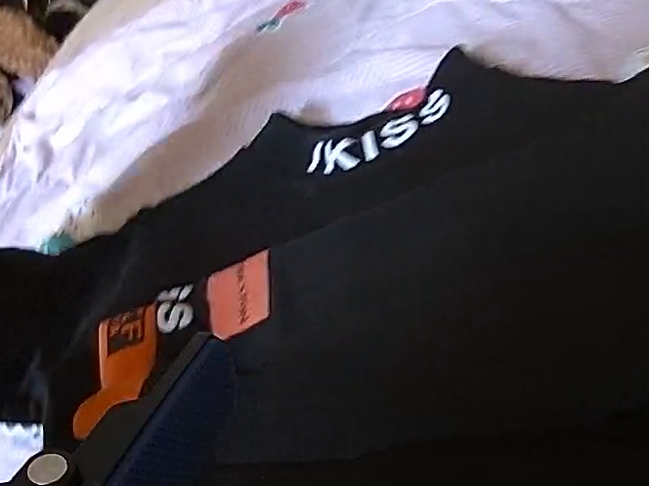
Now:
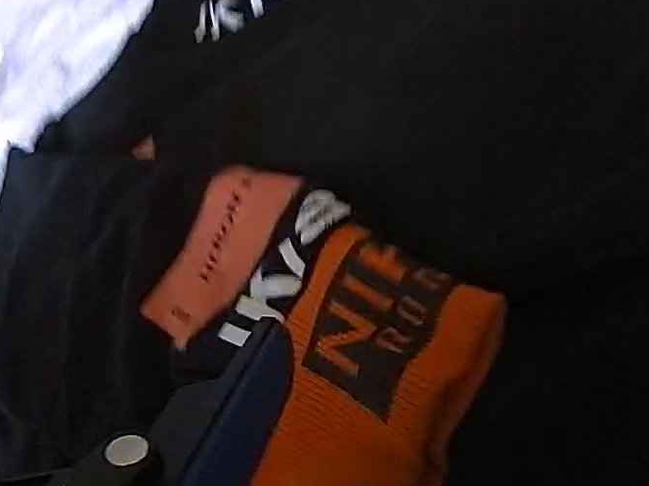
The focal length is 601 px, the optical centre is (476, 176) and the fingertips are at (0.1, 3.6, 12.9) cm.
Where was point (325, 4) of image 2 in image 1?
[434, 166]
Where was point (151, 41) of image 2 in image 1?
[263, 161]
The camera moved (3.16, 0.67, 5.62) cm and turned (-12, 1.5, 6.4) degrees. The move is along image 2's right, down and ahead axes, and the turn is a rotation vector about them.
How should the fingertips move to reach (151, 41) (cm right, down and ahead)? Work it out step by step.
In image 1: (263, 161)
Lens distortion: too large to triangulate
Depth by eye ≈ 29.3 cm
Right of the camera ≈ -18.1 cm
Down from the camera ≈ -7.5 cm
Offset = (right, down, depth) - fingertips = (-18.1, -7.5, 29.3) - (0.1, 3.6, 12.9) = (-18.2, -11.1, 16.4) cm
Between the fingers? no
